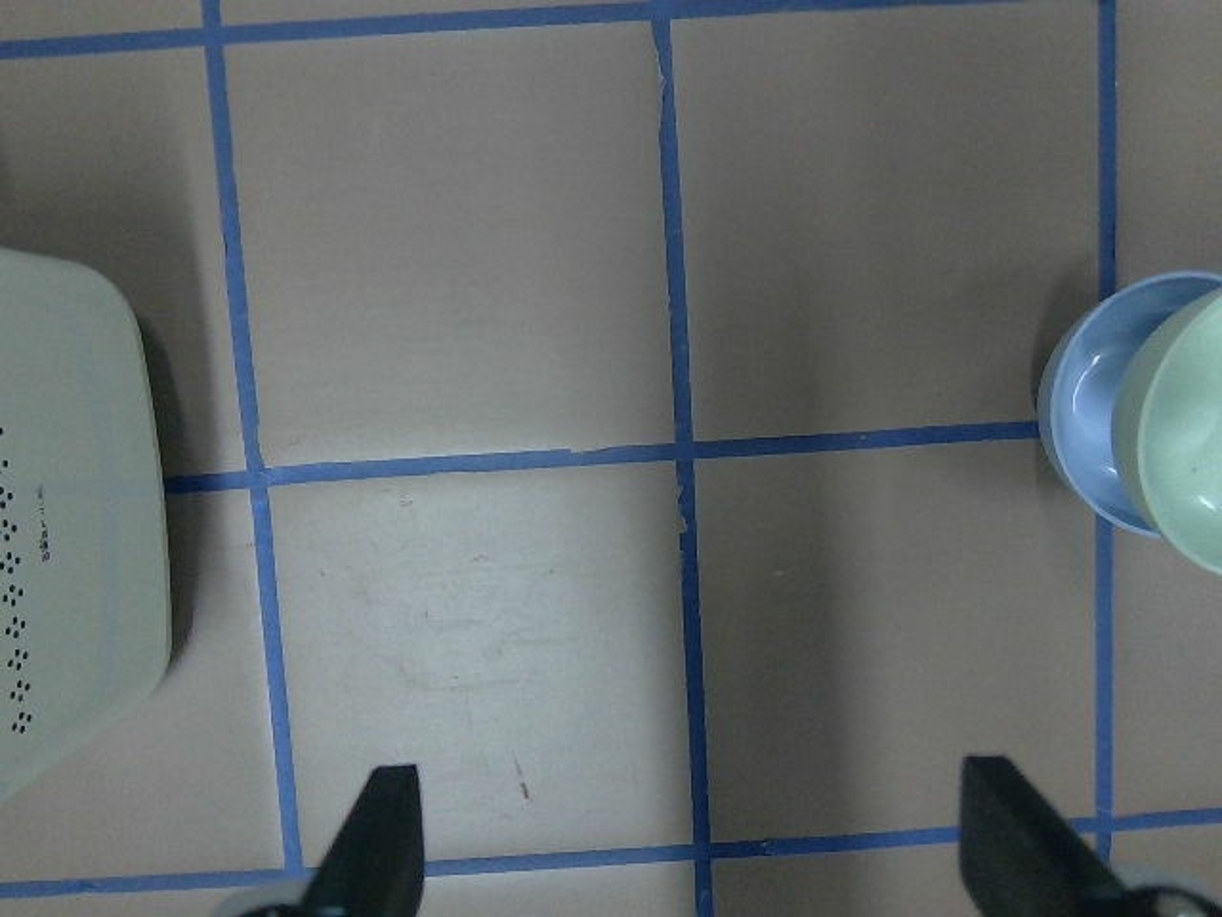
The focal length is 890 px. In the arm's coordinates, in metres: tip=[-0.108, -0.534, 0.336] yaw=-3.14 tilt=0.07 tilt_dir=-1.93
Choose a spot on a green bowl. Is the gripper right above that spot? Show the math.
Green bowl: at (1169, 405)
Spot straight below the gripper: (629, 533)
Gap right in the image ≈ 0.269 m
Gap up in the image ≈ 0.067 m
Image right, in the arm's axes = (cos(yaw), sin(yaw)) = (cos(-3.14), sin(-3.14)) = (-1.000, -0.002)
Image up, in the arm's axes = (-sin(yaw), cos(yaw)) = (0.002, -1.000)
Move = gap right × image right + gap up × image up = 0.269 × (-1.000, -0.002) + 0.067 × (0.002, -1.000) = (-0.269, -0.068) m
Target = tip + move = (-0.108, -0.534) + (-0.269, -0.068) = (-0.377, -0.602) m
Length of the move = √((-0.269)² + (-0.068)²) = 0.277 m
Lined up (within 0.02 m)? 0.277 ≥ 0.02, so no
